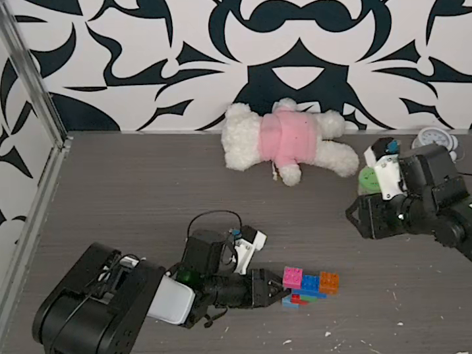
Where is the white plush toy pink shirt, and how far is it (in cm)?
(287, 137), 109.8 cm
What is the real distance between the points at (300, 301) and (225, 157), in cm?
37.5
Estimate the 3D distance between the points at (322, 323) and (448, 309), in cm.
24.2
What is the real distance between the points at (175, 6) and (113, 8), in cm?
12.6
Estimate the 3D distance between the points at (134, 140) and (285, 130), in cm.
40.4
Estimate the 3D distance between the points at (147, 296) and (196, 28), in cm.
68.0
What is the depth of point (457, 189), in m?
0.639
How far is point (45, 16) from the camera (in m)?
1.018
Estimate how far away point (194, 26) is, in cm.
105.4
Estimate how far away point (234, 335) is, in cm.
91.0
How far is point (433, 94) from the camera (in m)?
1.201
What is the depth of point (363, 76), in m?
1.158
